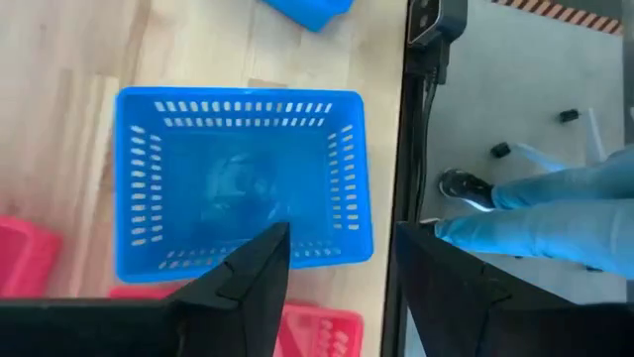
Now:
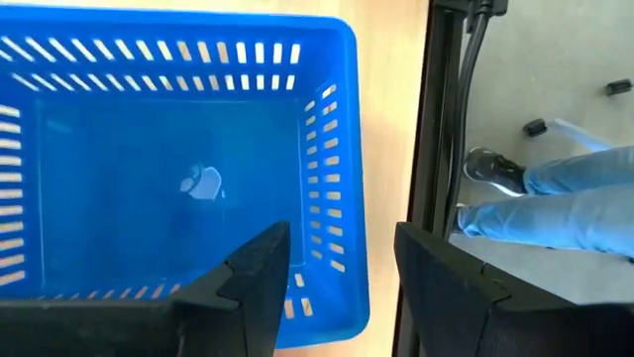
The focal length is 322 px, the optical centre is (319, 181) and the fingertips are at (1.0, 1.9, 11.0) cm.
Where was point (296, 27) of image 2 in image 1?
[326, 95]
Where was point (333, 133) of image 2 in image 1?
[350, 152]
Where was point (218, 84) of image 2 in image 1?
[277, 123]
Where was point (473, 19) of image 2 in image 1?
[428, 84]
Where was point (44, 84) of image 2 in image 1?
[173, 123]
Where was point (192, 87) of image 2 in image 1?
[261, 124]
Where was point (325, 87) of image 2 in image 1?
[344, 126]
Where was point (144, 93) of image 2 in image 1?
[231, 128]
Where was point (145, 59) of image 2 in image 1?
[234, 110]
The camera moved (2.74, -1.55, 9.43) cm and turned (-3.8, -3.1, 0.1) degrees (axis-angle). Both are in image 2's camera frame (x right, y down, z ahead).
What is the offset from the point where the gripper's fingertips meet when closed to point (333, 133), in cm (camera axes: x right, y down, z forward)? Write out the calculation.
In image 1: (350, 152)
Lens distortion: small
Corrected for the turn = (350, 152) rotated by (3.8, 3.1, -0.1) degrees = (368, 130)
Shift in x = 368 − 333 = 35 px
Pixels from centre = 368 − 319 = 49 px
Depth = (focal length × move right − pixels from centre × move ahead) ÷ shift = (322 × 2.74 − 49 × 9.43) ÷ 35 = (882.28 − 462.07) ÷ 35 = 420.21 ÷ 35 = 12.0 cm
Right of the camera = (x − centre x) × depth ÷ focal length = (333 − 319) × 12.0 ÷ 322 = 0.5 cm
Down from the camera = (y − centre y) × depth ÷ focal length = (133 − 181) × 12.0 ÷ 322 = -1.8 cm
Offset = (right, down, depth) − fingertips = (0.5, -1.8, 12.0) − (1.0, 1.9, 11.0) = (-0.5, -3.7, 1.0) cm
Would closing now pinch that exact spot? no
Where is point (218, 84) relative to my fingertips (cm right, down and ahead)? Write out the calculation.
In image 1: (277, 123)
Lens distortion: small
Corrected for the turn = (277, 123) rotated by (3.8, 3.1, -0.1) degrees = (294, 101)
Shift in x = 294 − 218 = 76 px
Pixels from centre = 294 − 319 = -25 px
Depth = (focal length × move right − pixels from centre × move ahead) ÷ shift = (322 × 2.74 − (-25) × 9.43) ÷ 76 = (882.28 − (-235.75)) ÷ 76 = 1118.03 ÷ 76 = 14.7 cm
Right of the camera = (x − centre x) × depth ÷ focal length = (218 − 319) × 14.7 ÷ 322 = -4.6 cm
Down from the camera = (y − centre y) × depth ÷ focal length = (84 − 181) × 14.7 ÷ 322 = -4.4 cm
Offset = (right, down, depth) − fingertips = (-4.6, -4.4, 14.7) − (1.0, 1.9, 11.0) = (-5.6, -6.3, 3.7) cm
Would closing now pinch that exact spot? no
